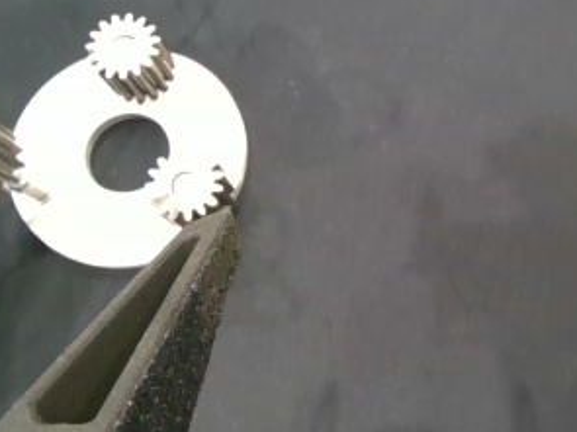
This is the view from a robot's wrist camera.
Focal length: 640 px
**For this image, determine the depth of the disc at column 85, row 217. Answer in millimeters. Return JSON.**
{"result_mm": 400}

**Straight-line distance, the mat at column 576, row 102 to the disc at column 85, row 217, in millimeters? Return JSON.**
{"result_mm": 301}

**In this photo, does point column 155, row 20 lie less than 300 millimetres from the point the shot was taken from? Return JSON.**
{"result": false}

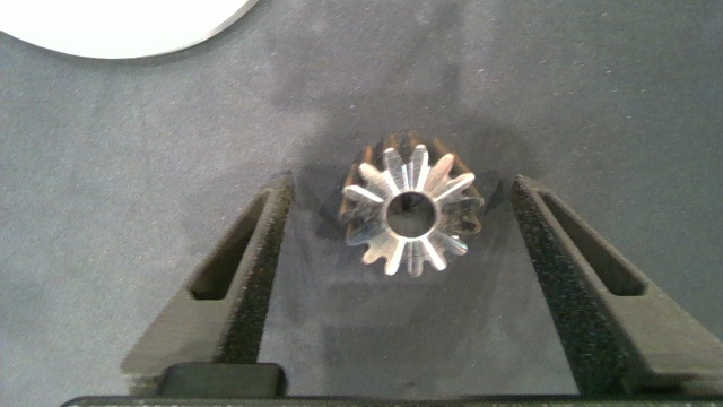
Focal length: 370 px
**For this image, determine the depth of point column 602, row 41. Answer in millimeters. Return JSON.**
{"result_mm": 111}

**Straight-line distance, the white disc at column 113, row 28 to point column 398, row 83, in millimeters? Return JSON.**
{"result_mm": 89}

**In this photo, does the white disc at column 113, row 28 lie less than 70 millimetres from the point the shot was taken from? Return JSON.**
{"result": false}

